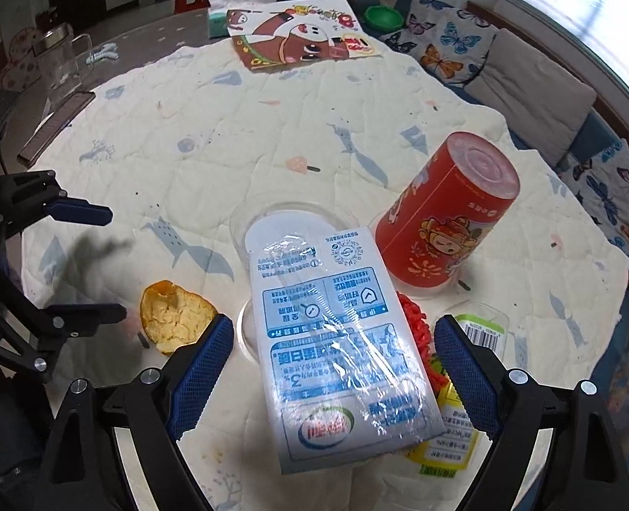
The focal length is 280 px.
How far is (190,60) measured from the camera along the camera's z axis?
1.170 feet

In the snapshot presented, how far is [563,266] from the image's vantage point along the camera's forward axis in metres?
0.255

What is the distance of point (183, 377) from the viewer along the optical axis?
0.246ft

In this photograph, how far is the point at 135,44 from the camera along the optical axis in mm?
414

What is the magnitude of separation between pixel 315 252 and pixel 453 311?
0.150 m

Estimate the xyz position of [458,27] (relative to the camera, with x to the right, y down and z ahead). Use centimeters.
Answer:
(72.6, -118.1, 95.5)

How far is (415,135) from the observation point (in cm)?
31.8

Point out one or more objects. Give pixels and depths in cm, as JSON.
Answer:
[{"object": "milk carton", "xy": [338, 349], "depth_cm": 10.8}]

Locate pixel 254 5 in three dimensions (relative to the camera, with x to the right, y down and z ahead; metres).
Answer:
(-0.124, -0.461, 0.361)

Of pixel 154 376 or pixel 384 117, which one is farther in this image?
pixel 384 117

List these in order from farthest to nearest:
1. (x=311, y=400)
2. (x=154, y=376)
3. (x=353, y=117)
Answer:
(x=353, y=117) → (x=311, y=400) → (x=154, y=376)

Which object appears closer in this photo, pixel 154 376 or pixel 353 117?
pixel 154 376

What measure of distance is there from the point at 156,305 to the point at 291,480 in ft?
0.504

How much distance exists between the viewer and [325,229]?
0.237m

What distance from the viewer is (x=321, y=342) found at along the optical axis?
110 mm

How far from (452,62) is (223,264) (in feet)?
4.919

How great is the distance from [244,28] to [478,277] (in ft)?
1.699

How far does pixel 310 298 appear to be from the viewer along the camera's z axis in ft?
0.402
